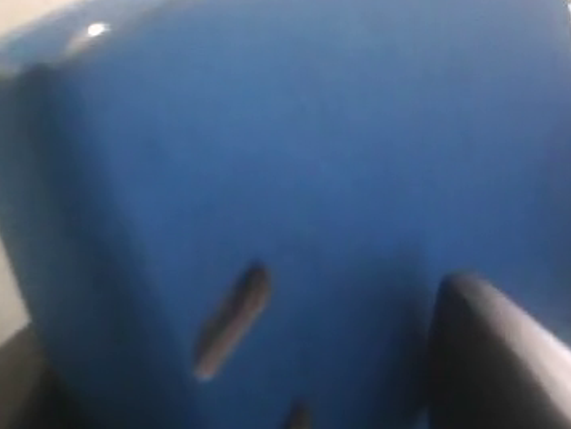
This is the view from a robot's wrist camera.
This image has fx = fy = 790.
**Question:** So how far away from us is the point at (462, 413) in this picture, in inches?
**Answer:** It's about 4.3 in away.

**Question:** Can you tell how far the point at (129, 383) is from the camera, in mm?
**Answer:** Somewhere near 84 mm.

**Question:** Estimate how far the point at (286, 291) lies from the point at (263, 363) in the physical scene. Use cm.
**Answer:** About 0.9 cm, straight-line.

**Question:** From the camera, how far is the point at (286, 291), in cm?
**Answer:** The point at (286, 291) sits about 9.7 cm away.

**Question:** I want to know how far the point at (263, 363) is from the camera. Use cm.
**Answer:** The camera is 9.3 cm from the point at (263, 363).

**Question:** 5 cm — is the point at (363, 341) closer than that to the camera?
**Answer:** No.

